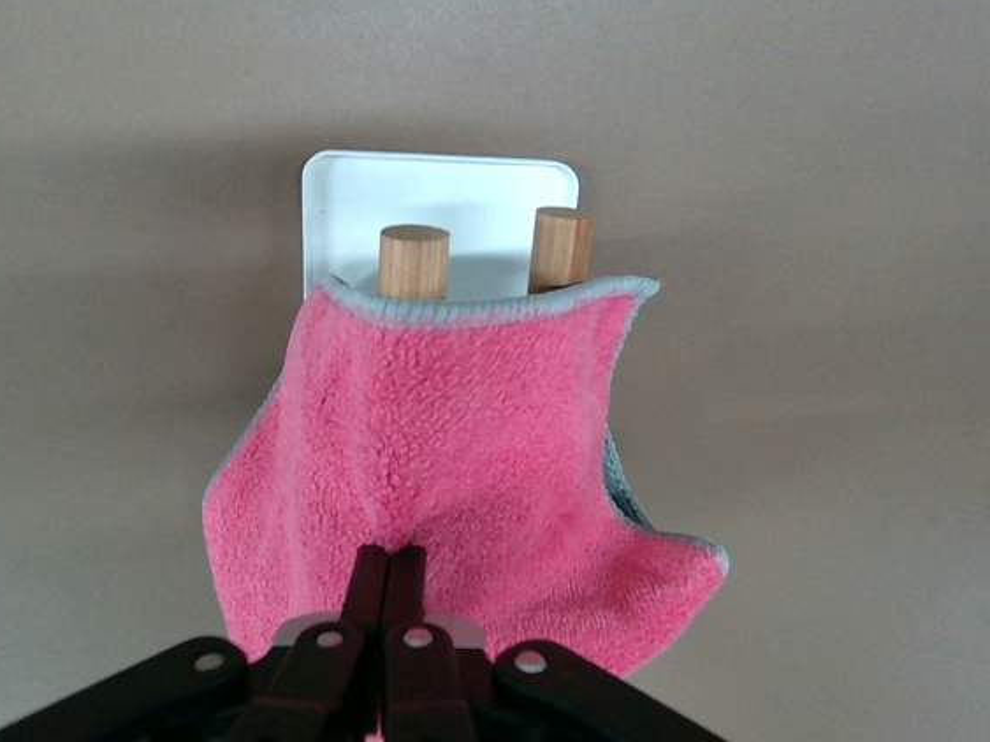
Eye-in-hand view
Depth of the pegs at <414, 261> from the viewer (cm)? It's 14.2 cm away.
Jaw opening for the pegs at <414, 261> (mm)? Close to 15 mm.
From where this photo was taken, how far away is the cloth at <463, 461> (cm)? Estimated at 16.1 cm.
